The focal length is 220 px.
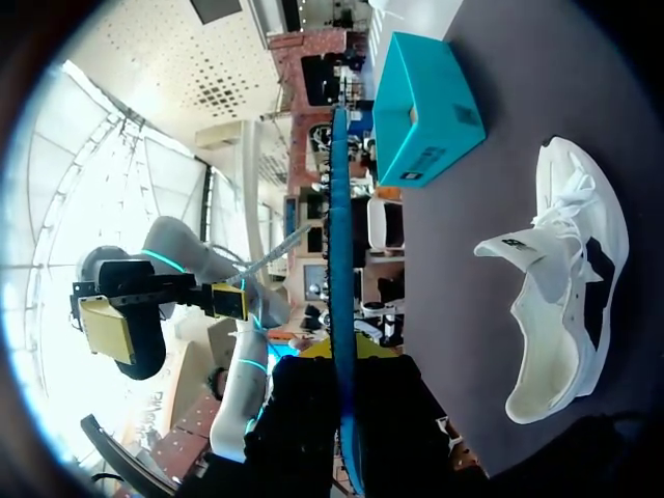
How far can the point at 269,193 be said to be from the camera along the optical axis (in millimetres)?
7485

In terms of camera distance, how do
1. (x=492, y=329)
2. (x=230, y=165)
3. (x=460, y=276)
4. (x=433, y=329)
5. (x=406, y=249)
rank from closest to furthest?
(x=492, y=329), (x=460, y=276), (x=433, y=329), (x=406, y=249), (x=230, y=165)

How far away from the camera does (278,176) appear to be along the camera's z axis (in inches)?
280.08

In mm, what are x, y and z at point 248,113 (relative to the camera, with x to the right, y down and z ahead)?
(-3273, -4681, 5585)

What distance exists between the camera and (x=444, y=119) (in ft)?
0.95

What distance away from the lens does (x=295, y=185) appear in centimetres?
677.1

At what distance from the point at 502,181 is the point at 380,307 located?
212.0cm

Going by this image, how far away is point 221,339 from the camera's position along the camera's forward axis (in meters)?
6.08

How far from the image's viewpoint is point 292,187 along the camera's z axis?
22.205 ft

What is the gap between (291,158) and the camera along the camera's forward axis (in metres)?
6.37

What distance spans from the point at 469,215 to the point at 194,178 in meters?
9.16

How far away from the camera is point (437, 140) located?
0.34m

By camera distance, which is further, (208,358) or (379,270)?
(208,358)

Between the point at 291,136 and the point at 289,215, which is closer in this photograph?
the point at 291,136

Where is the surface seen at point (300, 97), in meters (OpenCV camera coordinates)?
(-1.461, -4.911, 5.389)

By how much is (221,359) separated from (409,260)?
7606 millimetres

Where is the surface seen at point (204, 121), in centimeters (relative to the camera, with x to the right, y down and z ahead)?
(-513.5, -479.8, 553.4)

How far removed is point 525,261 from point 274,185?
8.11m

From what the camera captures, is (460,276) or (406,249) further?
(406,249)

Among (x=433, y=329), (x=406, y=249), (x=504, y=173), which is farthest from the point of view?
(x=406, y=249)

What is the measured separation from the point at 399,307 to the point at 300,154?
5.93 metres

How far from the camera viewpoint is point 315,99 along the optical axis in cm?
548.3

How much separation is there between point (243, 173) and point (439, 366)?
752.4 centimetres
